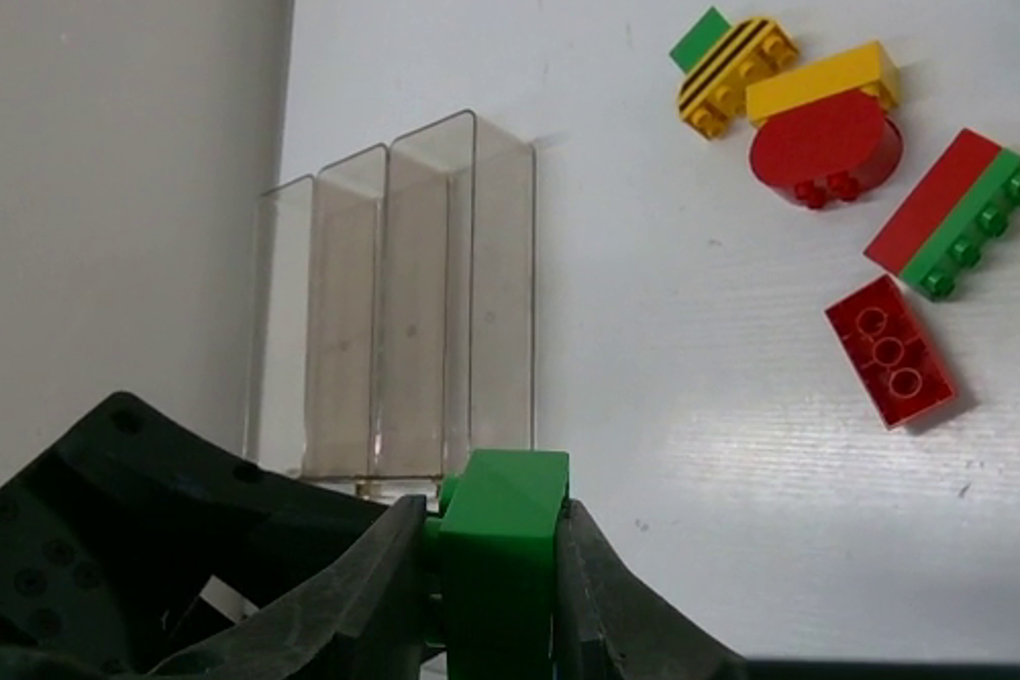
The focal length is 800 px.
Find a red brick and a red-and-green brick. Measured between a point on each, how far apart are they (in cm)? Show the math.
Red brick: pixel (892, 354), depth ≈ 35.7 cm
Red-and-green brick: pixel (953, 201), depth ≈ 33.2 cm
Difference across the image ≈ 6.4 cm
Depth difference = 35.7 − 33.2 = 2.5 cm
Distance = √(difference across the image² + depth difference²) = √(6.4² + 2.5²) = 6.9 cm
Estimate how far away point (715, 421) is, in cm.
42.5
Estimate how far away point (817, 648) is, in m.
0.380
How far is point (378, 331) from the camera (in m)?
0.609
